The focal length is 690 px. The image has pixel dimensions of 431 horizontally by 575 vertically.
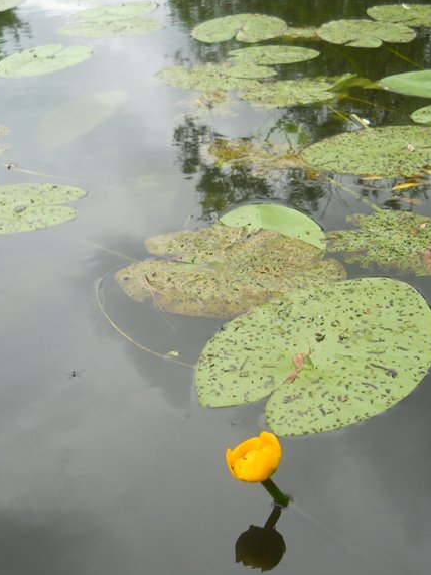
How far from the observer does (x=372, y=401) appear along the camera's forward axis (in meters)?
1.29

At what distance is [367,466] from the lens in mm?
1202

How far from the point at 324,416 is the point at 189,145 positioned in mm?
1514

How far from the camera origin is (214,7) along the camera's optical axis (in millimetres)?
4257

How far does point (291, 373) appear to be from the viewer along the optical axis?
4.45ft

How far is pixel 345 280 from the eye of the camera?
5.37ft

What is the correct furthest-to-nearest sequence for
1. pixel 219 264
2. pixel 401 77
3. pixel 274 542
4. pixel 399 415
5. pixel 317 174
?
pixel 401 77 > pixel 317 174 > pixel 219 264 > pixel 399 415 > pixel 274 542

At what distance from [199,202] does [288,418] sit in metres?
1.03

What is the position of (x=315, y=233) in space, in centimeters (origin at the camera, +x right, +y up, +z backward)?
(28, 15, -188)

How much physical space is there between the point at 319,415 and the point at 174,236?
0.85 metres

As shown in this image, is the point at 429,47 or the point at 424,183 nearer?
the point at 424,183

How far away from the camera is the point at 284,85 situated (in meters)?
2.89

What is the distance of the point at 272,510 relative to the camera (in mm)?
1145

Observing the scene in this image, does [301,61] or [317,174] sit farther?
[301,61]

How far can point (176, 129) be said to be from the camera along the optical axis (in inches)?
105

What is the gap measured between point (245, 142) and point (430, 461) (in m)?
1.58

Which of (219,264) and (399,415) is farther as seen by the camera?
(219,264)

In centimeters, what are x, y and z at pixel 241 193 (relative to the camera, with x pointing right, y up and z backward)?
(8, 29, -217)

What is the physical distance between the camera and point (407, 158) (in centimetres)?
222

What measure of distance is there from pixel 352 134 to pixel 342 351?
1.25 m

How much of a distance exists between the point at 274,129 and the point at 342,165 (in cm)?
44

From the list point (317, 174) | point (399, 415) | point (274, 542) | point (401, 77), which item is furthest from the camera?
point (401, 77)

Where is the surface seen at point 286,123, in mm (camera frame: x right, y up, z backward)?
(267, 614, -2598)
